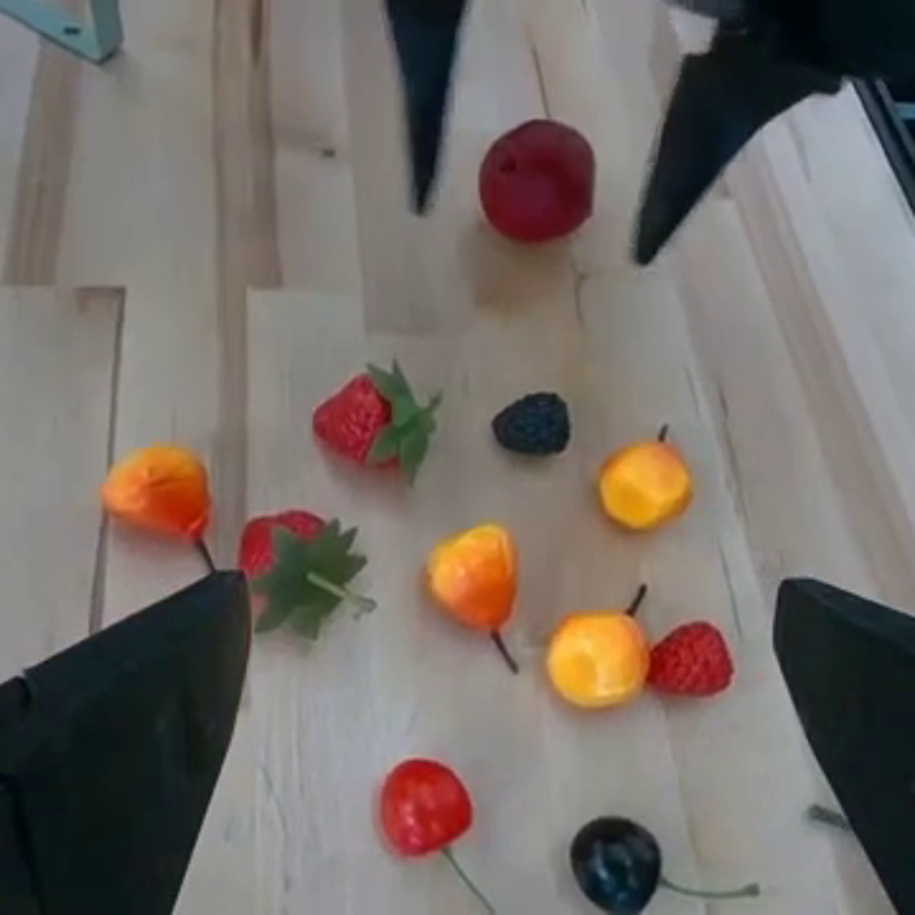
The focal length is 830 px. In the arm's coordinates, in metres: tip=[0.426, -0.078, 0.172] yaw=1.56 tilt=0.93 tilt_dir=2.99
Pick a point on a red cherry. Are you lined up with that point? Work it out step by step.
Red cherry: pixel (423, 806)
Spot straight below the gripper: (391, 804)
Error right in the image ≈ 0.008 m
Error up in the image ≈ -0.001 m
Image right, in the arm's axes = (cos(yaw), sin(yaw)) = (cos(1.56), sin(1.56)) = (0.011, 1.000)
Image up, in the arm's axes = (-sin(yaw), cos(yaw)) = (-1.000, 0.011)
Move = error right × image right + error up × image up = 0.008 × (0.011, 1.000) + (-0.001) × (-1.000, 0.011) = (0.001, 0.008) m
New position = tip + move = (0.426, -0.078) + (0.001, 0.008) = (0.427, -0.070) m
Distance to move = √(0.001² + 0.008²) = 0.008 m
Lined up (within 0.02 m)? 0.008 < 0.02, so yes
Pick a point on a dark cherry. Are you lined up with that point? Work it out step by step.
Dark cherry: pixel (611, 860)
Spot straight below the gripper: (391, 804)
Error right in the image ≈ 0.061 m
Error up in the image ≈ -0.013 m
Image right, in the arm's axes = (cos(yaw), sin(yaw)) = (cos(1.56), sin(1.56)) = (0.011, 1.000)
Image up, in the arm's axes = (-sin(yaw), cos(yaw)) = (-1.000, 0.011)
Move = error right × image right + error up × image up = 0.061 × (0.011, 1.000) + (-0.013) × (-1.000, 0.011) = (0.014, 0.061) m
New position = tip + move = (0.426, -0.078) + (0.014, 0.061) = (0.440, -0.017) m
Distance to move = √(0.014² + 0.061²) = 0.063 m
Lined up (within 0.02 m)? 0.063 ≥ 0.02, so no
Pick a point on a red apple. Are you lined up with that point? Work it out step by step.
Red apple: pixel (535, 176)
Spot straight below the gripper: (391, 804)
Error right in the image ≈ 0.043 m
Error up in the image ≈ 0.217 m
Image right, in the arm's axes = (cos(yaw), sin(yaw)) = (cos(1.56), sin(1.56)) = (0.011, 1.000)
Image up, in the arm's axes = (-sin(yaw), cos(yaw)) = (-1.000, 0.011)
Move = error right × image right + error up × image up = 0.043 × (0.011, 1.000) + 0.217 × (-1.000, 0.011) = (-0.217, 0.045) m
New position = tip + move = (0.426, -0.078) + (-0.217, 0.045) = (0.209, -0.033) m
Distance to move = √((-0.217)² + 0.045²) = 0.222 m
Lined up (within 0.02 m)? 0.222 ≥ 0.02, so no
